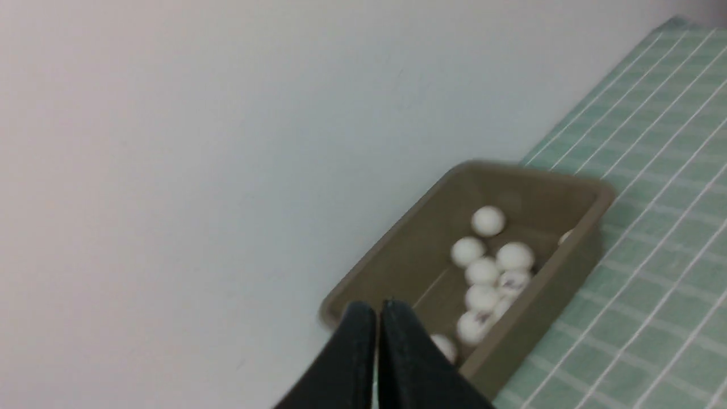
Depth to the surface at [130, 138], please. Answer in a sentence. In this image, the depth of the surface at [130, 138] is roughly 18.1 inches.
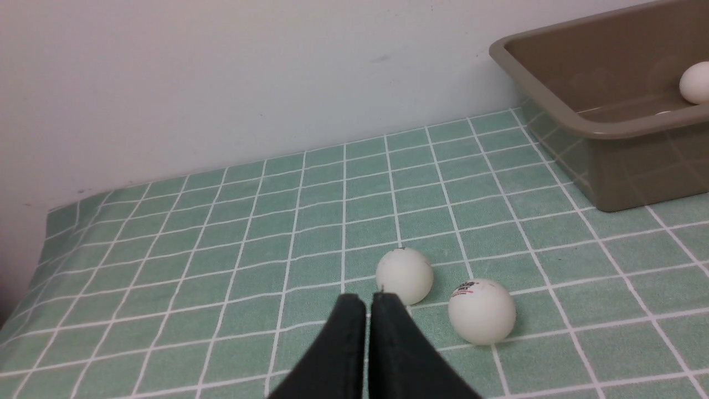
Depth to the surface at [18, 251], please. Answer in a sentence. In this image, the depth of the surface at [18, 251] is roughly 24.0 inches.
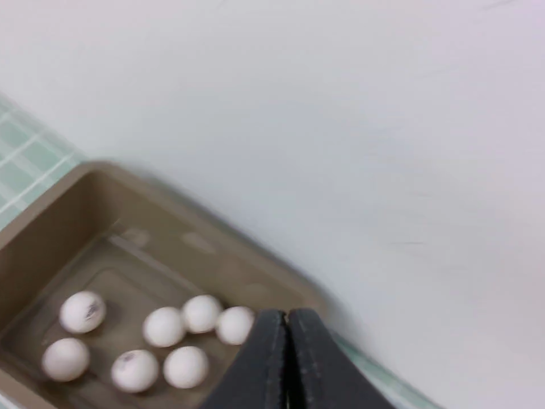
Depth to the surface at [533, 150], please. Answer in a sentence. In this image, the depth of the surface at [533, 150] is roughly 11.4 inches.
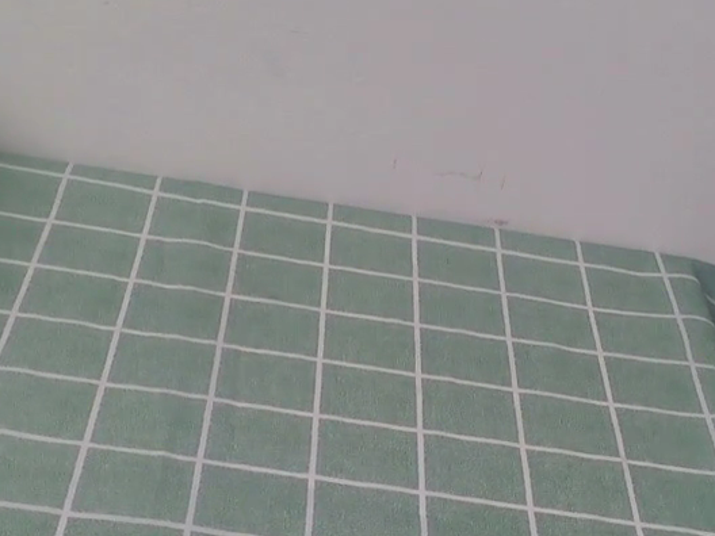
Depth to the surface at [6, 370], please. Answer in a sentence. In this image, the depth of the surface at [6, 370] is roughly 21.2 inches.
